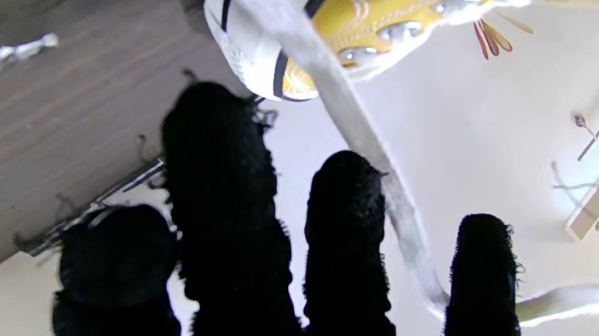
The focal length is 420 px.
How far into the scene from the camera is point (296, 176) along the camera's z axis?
46.6 cm

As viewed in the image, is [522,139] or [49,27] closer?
[49,27]

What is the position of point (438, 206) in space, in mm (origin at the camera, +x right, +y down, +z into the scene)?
(154, 42, 465)

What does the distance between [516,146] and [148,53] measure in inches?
18.11

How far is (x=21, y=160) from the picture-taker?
17.8cm

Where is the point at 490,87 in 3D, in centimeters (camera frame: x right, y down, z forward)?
(23.1, -9.8, 50.4)

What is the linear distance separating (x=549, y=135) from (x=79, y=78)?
0.53m

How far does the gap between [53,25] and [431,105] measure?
44.1 cm

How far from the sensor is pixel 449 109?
0.49m

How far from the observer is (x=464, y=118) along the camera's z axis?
48.9 cm

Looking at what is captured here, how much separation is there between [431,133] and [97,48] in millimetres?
411

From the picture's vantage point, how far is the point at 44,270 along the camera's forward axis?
373mm

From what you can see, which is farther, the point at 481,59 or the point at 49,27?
the point at 481,59

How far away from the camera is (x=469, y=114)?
1.611ft

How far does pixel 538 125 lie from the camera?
1.661ft

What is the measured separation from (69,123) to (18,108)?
0.04 metres

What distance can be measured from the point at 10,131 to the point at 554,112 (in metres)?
0.56

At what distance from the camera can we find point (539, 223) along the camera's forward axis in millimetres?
482

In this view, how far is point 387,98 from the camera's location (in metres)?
0.48

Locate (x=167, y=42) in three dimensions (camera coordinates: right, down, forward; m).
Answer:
(-0.050, -0.048, 0.162)
